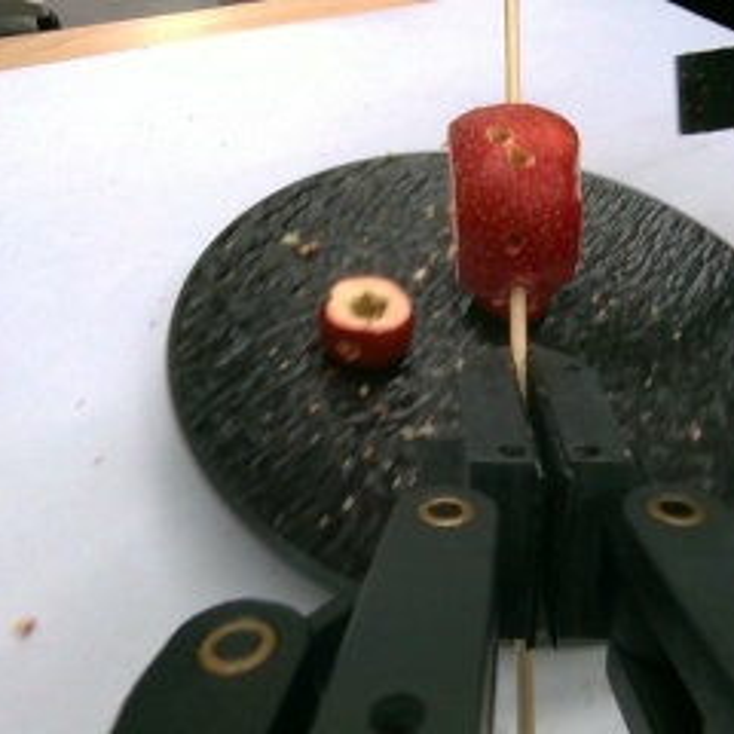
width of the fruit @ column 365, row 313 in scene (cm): 2.7
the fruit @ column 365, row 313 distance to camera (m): 0.211
